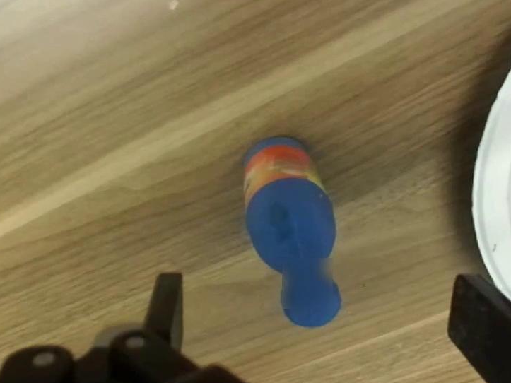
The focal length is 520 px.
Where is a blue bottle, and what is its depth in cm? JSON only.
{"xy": [290, 219], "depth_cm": 17.6}
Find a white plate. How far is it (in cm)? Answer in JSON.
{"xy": [495, 197], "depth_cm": 23.2}
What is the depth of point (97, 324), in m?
0.294
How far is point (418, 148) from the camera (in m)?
0.243
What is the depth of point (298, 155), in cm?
21.9
